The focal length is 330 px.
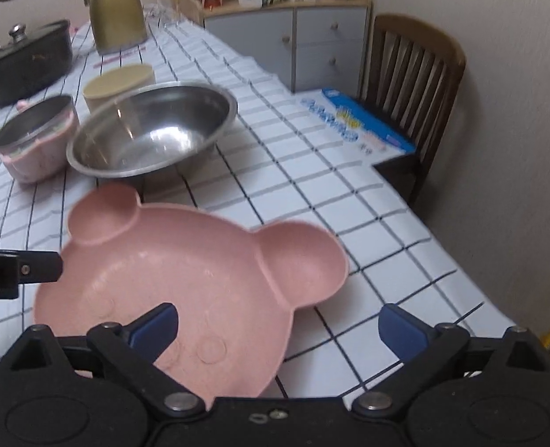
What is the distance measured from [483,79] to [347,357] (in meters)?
0.834

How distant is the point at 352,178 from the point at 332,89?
0.892 m

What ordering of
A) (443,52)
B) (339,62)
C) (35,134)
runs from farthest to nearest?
(339,62)
(443,52)
(35,134)

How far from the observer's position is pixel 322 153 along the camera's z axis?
34.5 cm

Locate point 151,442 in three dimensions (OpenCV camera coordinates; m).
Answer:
(-0.021, 0.037, 0.043)

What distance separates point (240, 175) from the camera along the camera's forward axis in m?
0.322

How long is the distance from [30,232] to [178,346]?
22.3 cm

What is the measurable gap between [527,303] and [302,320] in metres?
0.919

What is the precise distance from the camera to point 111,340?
0.075 metres

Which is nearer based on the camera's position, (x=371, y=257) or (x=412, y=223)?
(x=371, y=257)

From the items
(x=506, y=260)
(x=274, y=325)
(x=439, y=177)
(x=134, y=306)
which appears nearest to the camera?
(x=274, y=325)

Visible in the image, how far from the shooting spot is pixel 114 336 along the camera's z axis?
0.254ft

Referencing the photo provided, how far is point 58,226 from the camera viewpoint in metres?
0.281

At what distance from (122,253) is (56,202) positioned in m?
0.142

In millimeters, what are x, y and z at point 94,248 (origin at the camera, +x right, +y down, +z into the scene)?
(-149, 20, 242)

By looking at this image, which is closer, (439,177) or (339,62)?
(439,177)

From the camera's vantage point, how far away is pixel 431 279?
235mm

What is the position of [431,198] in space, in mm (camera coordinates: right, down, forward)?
(540, -90, 1046)

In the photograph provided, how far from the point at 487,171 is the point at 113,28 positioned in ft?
3.460

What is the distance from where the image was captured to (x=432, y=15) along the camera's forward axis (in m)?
0.724

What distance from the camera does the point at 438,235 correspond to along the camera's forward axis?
1.061 metres

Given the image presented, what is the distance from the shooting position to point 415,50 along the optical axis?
2.777 ft

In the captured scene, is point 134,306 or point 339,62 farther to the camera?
point 339,62
